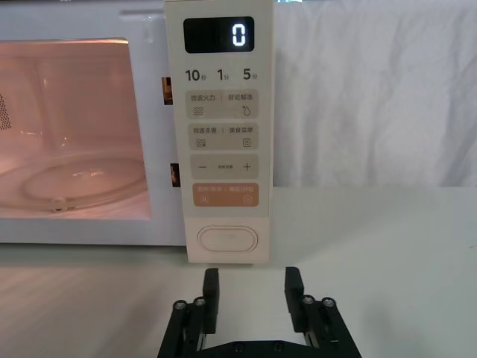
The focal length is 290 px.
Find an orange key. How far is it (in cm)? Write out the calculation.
Pixel: (226, 194)
Endpoints: (193, 195), (258, 195)
Size in the image = 258 − 193 = 65 px
Physical size ≈ 5.8 cm
Depth = focal length × physical size ÷ size in the image = 290 × 5.8 ÷ 65 = 25.9 cm
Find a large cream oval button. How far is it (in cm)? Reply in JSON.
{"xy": [228, 239], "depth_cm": 28.1}
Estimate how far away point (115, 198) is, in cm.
34.2
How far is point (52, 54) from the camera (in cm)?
45.7
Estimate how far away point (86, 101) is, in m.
0.495
